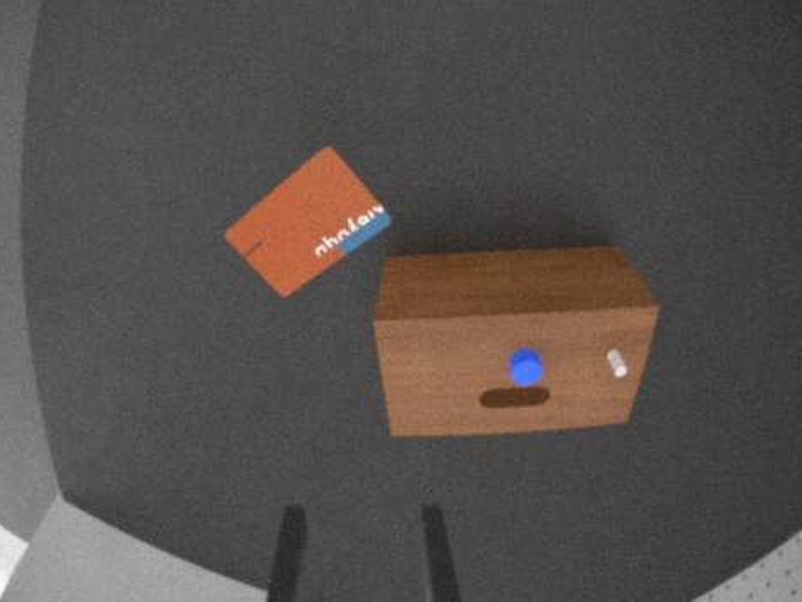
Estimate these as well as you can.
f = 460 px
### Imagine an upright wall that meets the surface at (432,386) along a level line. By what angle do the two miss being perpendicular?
Approximately 0 degrees.

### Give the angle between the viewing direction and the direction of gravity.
Approximately 33 degrees.

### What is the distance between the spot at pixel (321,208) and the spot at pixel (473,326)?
Approximately 4 inches.

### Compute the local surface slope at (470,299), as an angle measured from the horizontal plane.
Approximately 90 degrees.

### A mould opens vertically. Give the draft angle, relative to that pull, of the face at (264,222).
Approximately 90 degrees.

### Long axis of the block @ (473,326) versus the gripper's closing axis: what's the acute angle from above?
Approximately 8 degrees.

